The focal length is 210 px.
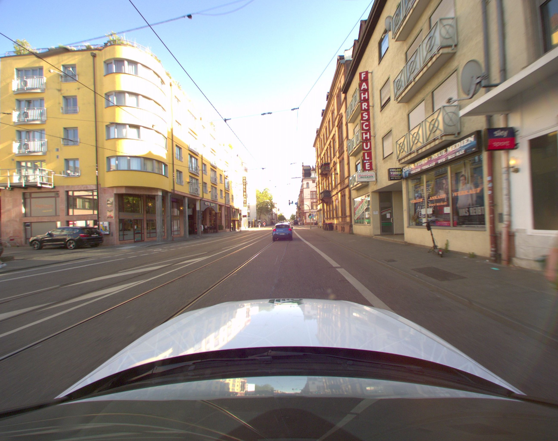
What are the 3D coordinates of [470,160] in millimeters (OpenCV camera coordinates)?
(6388, -1973, 7114)

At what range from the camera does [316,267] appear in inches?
276

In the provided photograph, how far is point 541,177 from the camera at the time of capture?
4659 millimetres

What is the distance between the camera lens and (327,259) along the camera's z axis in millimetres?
8421

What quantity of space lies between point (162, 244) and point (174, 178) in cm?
737

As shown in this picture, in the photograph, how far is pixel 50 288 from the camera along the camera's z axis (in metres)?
5.81

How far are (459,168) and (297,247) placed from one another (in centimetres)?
820

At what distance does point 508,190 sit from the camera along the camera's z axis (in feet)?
17.7

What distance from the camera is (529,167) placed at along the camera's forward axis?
4.89 metres

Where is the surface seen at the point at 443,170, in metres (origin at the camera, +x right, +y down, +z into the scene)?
(6.50, -1.95, 8.46)

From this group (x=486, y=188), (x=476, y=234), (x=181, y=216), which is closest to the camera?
(x=486, y=188)

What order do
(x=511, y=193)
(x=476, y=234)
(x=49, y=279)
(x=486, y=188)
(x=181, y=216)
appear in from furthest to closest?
(x=181, y=216) → (x=49, y=279) → (x=476, y=234) → (x=486, y=188) → (x=511, y=193)

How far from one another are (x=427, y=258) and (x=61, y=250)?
23409 millimetres

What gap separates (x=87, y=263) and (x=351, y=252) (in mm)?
12916

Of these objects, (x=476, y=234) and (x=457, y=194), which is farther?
(x=457, y=194)

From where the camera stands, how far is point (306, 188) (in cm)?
7596

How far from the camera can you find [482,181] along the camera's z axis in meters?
6.10

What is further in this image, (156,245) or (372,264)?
(156,245)

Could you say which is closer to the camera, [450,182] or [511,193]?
[511,193]

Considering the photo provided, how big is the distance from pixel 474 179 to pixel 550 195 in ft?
8.36

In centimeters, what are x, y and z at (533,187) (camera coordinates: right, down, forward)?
(581, -73, 483)

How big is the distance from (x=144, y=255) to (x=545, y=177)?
1603 cm

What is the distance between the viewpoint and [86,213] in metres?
20.3
